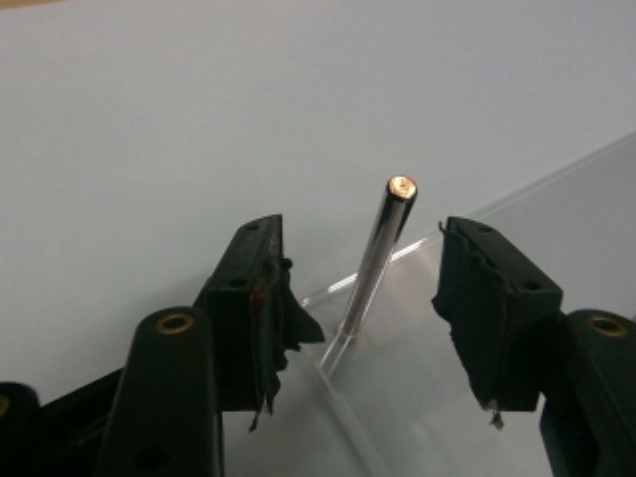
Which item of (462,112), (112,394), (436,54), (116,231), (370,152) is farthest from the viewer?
(436,54)

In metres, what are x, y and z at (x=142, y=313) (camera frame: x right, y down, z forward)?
(-0.054, 0.023, 0.134)

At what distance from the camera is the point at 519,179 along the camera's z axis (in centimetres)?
18.4

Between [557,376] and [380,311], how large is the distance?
2.96 inches

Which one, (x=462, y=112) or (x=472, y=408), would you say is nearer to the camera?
(x=472, y=408)

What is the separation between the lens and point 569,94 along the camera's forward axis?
0.224 metres

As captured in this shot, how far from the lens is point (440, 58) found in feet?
0.749

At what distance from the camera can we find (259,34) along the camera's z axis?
0.223 metres

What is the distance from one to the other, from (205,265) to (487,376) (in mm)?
97

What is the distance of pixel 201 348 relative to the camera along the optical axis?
65mm

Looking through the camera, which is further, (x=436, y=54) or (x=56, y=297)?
(x=436, y=54)

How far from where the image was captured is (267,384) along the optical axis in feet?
0.263

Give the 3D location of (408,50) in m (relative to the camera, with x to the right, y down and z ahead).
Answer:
(0.048, -0.101, 0.230)

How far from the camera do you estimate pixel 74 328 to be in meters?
0.129

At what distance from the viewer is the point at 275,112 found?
0.191m

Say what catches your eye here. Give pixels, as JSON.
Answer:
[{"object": "thin metal pin", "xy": [384, 211]}]

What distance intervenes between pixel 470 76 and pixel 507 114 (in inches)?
1.22

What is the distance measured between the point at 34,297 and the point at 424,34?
224mm
